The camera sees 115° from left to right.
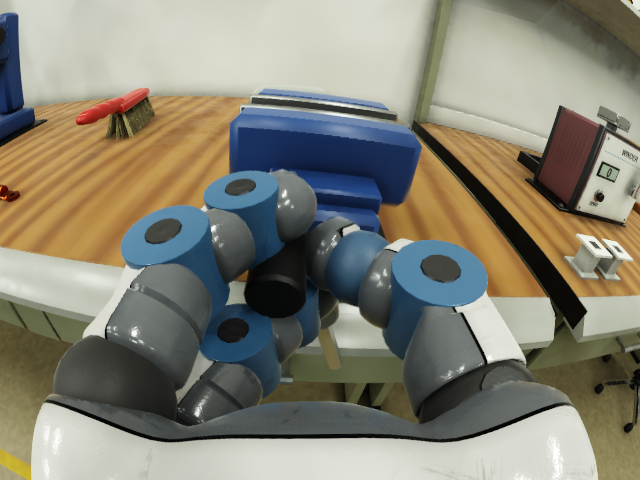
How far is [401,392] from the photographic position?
99.4 cm

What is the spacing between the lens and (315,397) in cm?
95.0

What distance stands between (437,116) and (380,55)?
0.224 metres

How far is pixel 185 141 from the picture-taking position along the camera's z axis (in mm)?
442

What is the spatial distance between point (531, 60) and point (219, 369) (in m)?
1.032

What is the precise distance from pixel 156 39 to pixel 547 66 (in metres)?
1.099

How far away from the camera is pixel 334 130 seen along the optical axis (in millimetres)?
165

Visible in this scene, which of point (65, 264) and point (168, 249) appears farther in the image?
point (65, 264)

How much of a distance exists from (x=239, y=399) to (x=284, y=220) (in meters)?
0.049

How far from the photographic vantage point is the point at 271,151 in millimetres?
168

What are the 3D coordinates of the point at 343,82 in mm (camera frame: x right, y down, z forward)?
(60, -399, 742)

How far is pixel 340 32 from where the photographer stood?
0.666m

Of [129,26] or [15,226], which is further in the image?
[129,26]

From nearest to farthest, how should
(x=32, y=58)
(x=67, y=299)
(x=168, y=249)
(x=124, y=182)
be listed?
(x=168, y=249) < (x=67, y=299) < (x=124, y=182) < (x=32, y=58)

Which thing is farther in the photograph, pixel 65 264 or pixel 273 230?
pixel 65 264

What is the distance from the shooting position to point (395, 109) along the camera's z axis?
0.785 m

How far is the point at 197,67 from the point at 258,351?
32.81 inches

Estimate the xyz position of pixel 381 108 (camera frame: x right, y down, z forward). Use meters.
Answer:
(0.047, -0.101, 0.227)

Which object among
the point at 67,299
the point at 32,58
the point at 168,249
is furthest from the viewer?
the point at 32,58

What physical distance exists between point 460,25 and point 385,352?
2.711 ft

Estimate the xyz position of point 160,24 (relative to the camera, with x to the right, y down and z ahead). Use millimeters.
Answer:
(-409, -553, 618)

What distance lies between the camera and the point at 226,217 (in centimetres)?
7.6

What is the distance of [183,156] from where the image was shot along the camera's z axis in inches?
15.50
